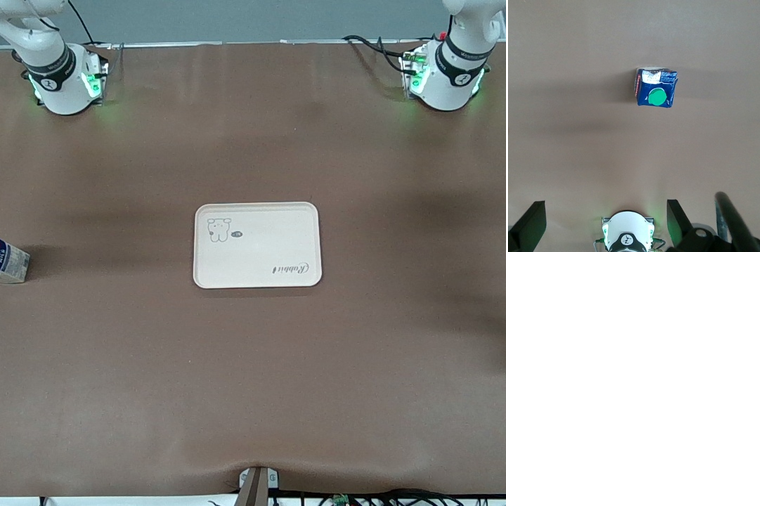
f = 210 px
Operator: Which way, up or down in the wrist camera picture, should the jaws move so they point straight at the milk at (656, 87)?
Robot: up
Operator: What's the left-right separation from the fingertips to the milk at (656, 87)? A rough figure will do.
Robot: right 8 centimeters
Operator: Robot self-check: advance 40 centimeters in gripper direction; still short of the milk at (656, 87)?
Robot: no
